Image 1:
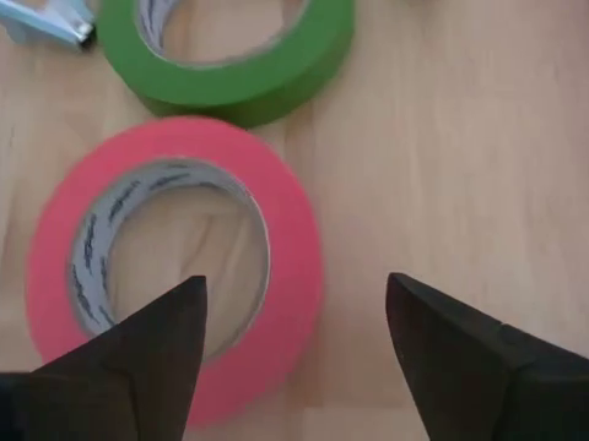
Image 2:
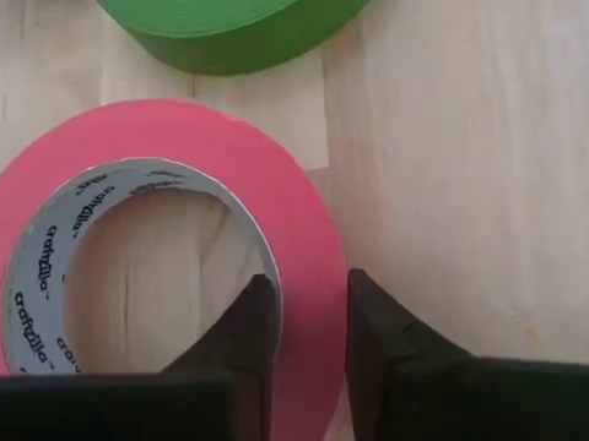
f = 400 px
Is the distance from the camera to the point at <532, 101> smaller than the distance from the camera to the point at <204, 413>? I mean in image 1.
No.
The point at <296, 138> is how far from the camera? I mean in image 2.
131 millimetres.
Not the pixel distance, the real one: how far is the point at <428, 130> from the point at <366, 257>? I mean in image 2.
43 millimetres.
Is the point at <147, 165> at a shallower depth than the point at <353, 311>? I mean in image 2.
No.
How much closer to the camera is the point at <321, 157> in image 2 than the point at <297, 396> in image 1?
25 millimetres.
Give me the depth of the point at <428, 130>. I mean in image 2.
123 millimetres.
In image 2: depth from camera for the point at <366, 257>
121 millimetres.
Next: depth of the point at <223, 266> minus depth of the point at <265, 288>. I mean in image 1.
27 millimetres.
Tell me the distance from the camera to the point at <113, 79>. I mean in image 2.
151 millimetres.
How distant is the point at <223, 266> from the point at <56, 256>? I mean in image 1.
67 millimetres.
